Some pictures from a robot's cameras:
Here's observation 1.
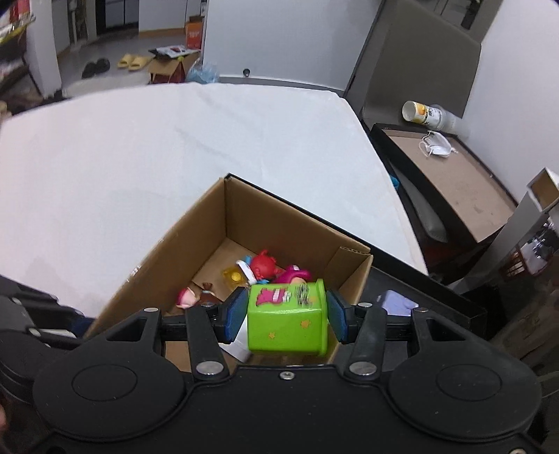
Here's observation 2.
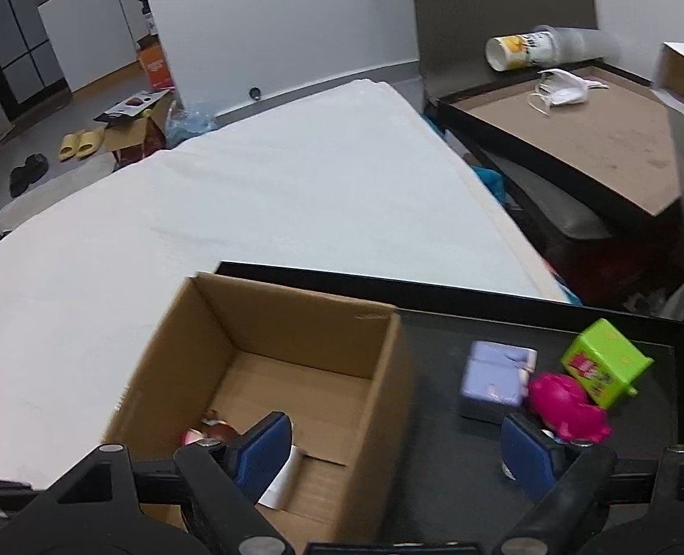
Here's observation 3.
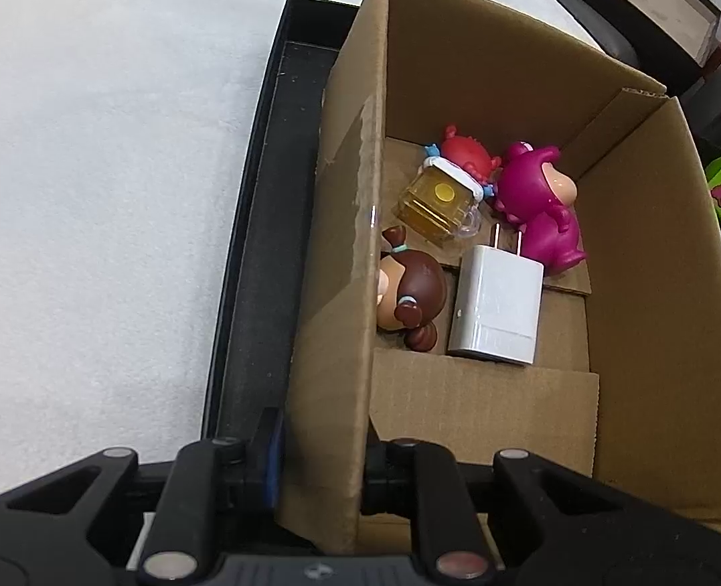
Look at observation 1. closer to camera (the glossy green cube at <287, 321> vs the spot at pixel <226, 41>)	glossy green cube at <287, 321>
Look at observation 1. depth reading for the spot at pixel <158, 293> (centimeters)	20.4
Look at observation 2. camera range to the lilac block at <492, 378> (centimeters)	27.3
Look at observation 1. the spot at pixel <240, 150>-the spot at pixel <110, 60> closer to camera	spot at pixel <240, 150>
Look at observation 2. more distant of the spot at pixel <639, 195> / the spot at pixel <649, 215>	spot at pixel <639, 195>
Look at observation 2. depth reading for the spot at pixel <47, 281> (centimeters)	50.5
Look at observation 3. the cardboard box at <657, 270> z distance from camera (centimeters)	20.0
